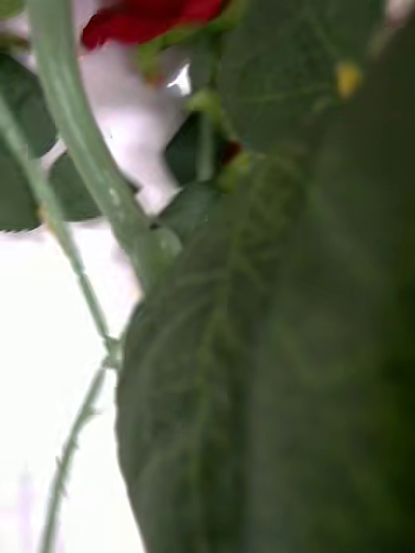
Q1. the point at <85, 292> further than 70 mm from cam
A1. yep

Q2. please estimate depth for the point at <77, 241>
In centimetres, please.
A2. around 16.4 cm

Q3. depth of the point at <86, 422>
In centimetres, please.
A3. around 18.1 cm

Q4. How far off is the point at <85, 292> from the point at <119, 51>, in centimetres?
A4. around 11.7 cm

